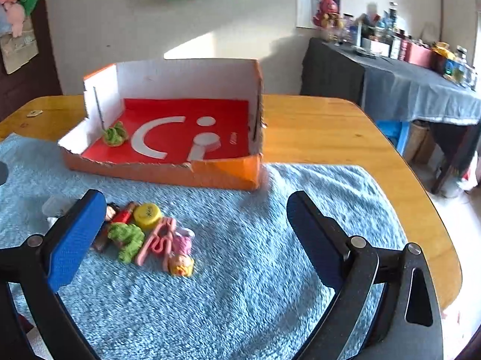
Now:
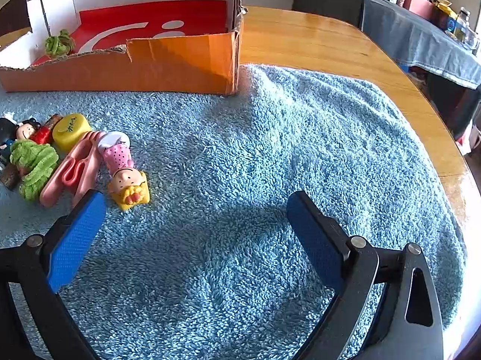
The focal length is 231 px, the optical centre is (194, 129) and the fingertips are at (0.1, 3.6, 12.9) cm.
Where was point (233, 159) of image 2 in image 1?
[258, 235]
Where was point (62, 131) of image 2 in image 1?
[143, 216]
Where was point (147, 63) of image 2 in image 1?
[200, 173]
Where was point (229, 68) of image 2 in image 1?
[255, 175]
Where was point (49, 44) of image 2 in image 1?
[108, 134]
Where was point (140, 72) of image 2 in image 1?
[195, 177]
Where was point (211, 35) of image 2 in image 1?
[245, 159]
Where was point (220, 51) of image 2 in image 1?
[250, 167]
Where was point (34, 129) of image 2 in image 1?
[115, 211]
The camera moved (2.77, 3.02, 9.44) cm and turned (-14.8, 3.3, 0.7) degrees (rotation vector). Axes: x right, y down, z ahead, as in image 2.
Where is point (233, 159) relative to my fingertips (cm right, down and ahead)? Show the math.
Same point in image 1: (258, 235)
Lens distortion: too large to triangulate
Depth by eye ≈ 13.8 cm
Right of the camera = (x − centre x) × depth / focal length = (233 − 194) × 13.8 / 231 = 2.3 cm
Down from the camera = (y − centre y) × depth / focal length = (159 − 129) × 13.8 / 231 = 1.8 cm
Offset = (right, down, depth) − fingertips = (2.3, 1.8, 13.8) − (0.1, 3.6, 12.9) = (2.2, -1.8, 0.9) cm
Between the fingers? maybe
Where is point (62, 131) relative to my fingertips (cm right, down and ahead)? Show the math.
Same point in image 1: (143, 216)
Lens distortion: too large to triangulate
Depth by eye ≈ 14.6 cm
Right of the camera ≈ -9.5 cm
Down from the camera ≈ 0.2 cm
Offset = (right, down, depth) − fingertips = (-9.5, 0.2, 14.6) − (0.1, 3.6, 12.9) = (-9.6, -3.4, 1.7) cm
Between the fingers? no
